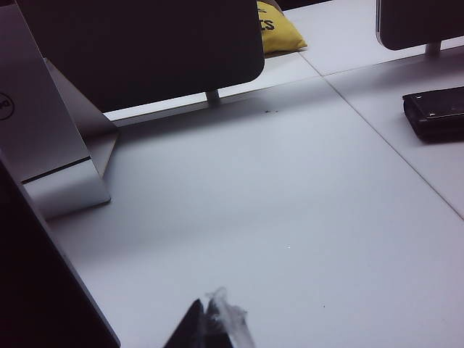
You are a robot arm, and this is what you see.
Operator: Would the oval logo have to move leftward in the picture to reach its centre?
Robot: no
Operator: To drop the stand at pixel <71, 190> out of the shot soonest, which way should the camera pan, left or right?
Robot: right
